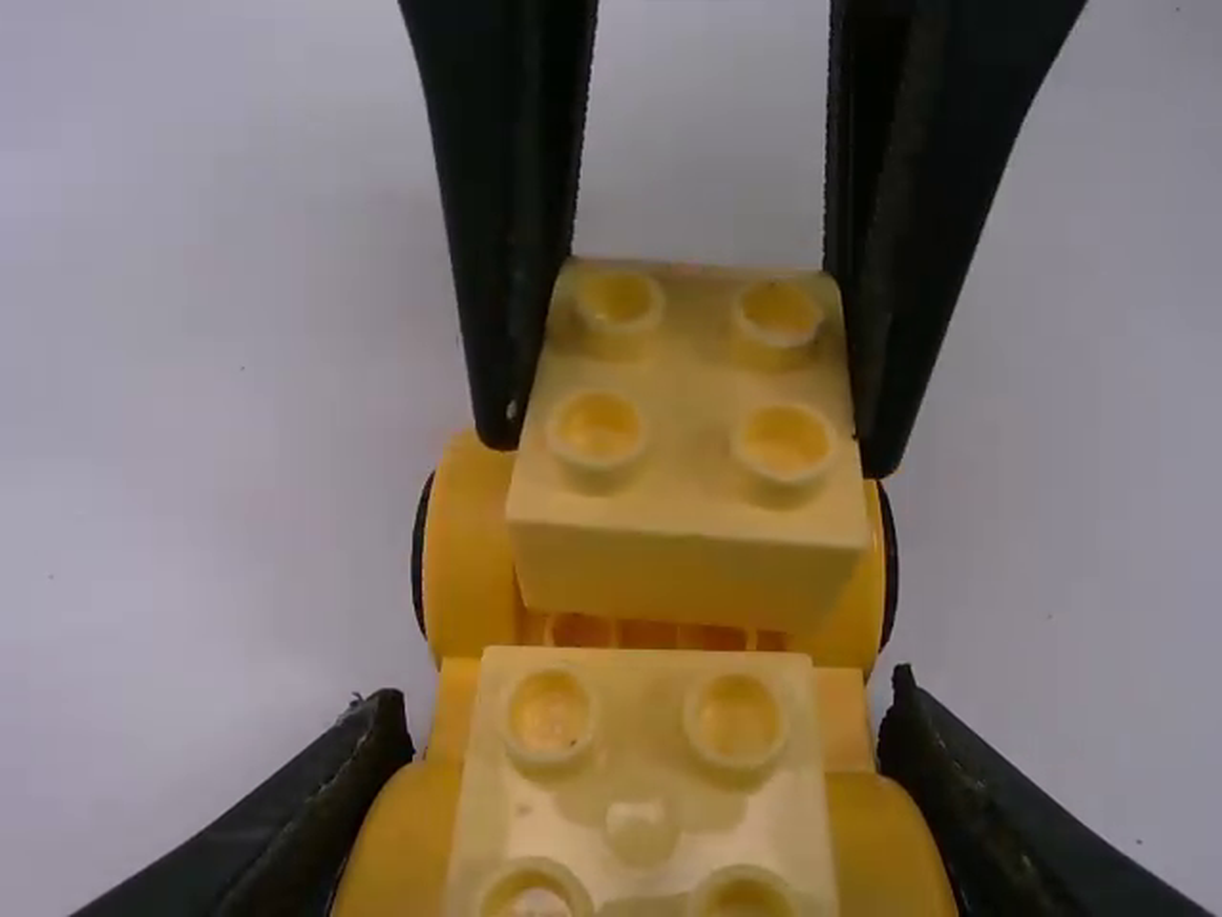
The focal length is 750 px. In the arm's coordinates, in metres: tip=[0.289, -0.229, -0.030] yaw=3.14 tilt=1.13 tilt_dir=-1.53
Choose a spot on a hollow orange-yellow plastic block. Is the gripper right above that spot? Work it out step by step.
Hollow orange-yellow plastic block: pixel (684, 488)
Going straight down, the gripper lands at: (631, 736)
Offset right in the picture ≈ 0.008 m
Offset up in the picture ≈ 0.008 m
Picture right, in the arm's axes = (cos(yaw), sin(yaw)) = (cos(3.14), sin(3.14)) = (-1.000, 0.002)
Picture up, in the arm's axes = (-sin(yaw), cos(yaw)) = (-0.002, -1.000)
Move = offset right · picture right + offset up · picture up = 0.008 · (-1.000, 0.002) + 0.008 · (-0.002, -1.000) = (-0.008, -0.008) m
Goal = tip + move = (0.289, -0.229) + (-0.008, -0.008) = (0.281, -0.237) m
Distance to move = √((-0.008)² + (-0.008)²) = 0.011 m
Lined up (within 0.02 m)? 0.011 < 0.02, so yes
